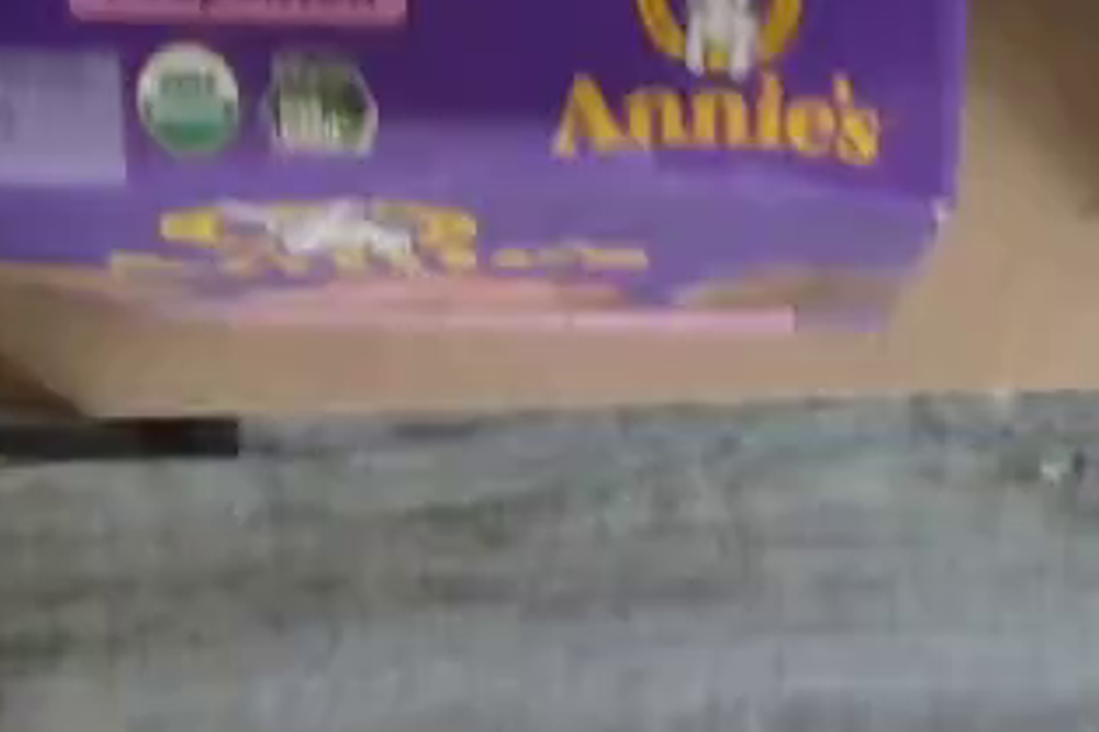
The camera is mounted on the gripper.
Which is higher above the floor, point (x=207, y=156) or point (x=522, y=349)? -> point (x=207, y=156)
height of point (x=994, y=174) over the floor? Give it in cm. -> 7.3
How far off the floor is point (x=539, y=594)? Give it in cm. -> 0.0
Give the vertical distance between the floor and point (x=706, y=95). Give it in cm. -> 27.4
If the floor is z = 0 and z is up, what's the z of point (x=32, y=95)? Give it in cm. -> 27.5
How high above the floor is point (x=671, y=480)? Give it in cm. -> 0.0
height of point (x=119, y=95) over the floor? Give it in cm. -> 27.5
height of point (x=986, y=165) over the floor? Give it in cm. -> 7.3
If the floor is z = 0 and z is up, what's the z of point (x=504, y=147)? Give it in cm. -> 27.4
